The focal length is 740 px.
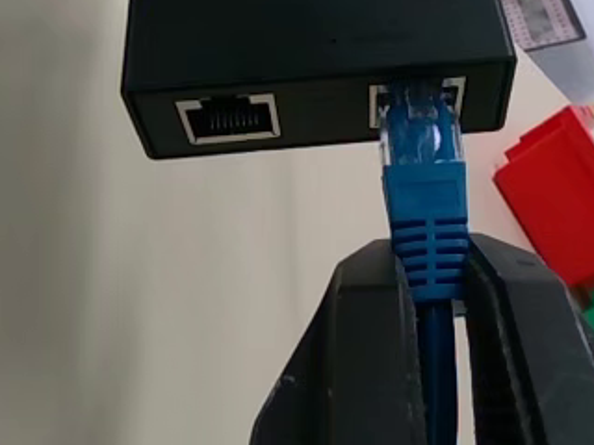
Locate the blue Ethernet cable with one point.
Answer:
[424,191]

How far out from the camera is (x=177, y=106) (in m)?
0.12

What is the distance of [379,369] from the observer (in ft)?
0.22

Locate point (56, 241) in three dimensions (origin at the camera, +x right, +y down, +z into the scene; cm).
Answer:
(-7.1, 0.6, 22.4)

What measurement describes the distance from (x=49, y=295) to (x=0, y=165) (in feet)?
0.14

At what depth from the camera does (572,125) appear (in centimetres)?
55.2

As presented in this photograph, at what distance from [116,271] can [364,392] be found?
0.592ft

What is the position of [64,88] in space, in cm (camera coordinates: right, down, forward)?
(-8.1, -4.7, 26.1)

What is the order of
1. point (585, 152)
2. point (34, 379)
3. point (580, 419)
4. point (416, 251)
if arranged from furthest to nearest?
point (585, 152)
point (34, 379)
point (416, 251)
point (580, 419)

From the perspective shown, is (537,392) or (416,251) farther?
(416,251)

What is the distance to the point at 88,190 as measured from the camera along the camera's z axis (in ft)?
0.80

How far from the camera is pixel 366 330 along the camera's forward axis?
0.07 m

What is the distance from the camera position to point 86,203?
0.24m

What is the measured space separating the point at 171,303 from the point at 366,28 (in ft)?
0.49

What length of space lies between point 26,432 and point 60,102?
116 mm

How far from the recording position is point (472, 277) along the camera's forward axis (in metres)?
0.09

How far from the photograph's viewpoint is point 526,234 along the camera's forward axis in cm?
59.6

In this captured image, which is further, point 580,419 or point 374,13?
point 374,13
